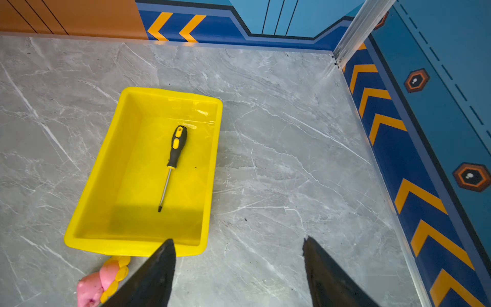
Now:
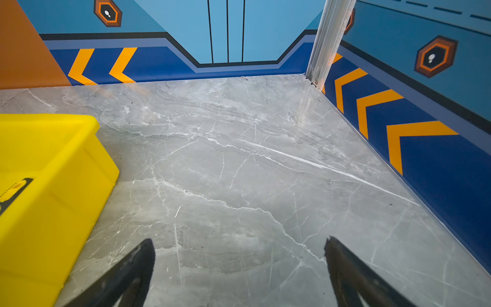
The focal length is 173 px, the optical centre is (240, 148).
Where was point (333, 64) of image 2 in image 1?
[357, 51]
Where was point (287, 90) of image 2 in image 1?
[316, 71]
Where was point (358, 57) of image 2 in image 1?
[376, 55]
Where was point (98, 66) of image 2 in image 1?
[172, 26]
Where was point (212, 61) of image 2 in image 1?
[261, 32]
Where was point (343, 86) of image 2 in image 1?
[358, 73]
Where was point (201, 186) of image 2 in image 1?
[262, 139]
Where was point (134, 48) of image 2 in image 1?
[203, 16]
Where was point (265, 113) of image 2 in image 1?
[299, 92]
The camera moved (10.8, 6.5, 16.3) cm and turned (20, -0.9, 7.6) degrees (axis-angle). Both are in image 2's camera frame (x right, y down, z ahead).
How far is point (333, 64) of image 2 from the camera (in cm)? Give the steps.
In image 1: (357, 51)
Lens distortion: small, but non-square pixels can throw off triangulation
Estimated depth ≈ 41.5 cm
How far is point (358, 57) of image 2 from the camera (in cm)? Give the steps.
In image 1: (376, 55)
Lens distortion: small, but non-square pixels can throw off triangulation
Estimated depth ≈ 34.6 cm
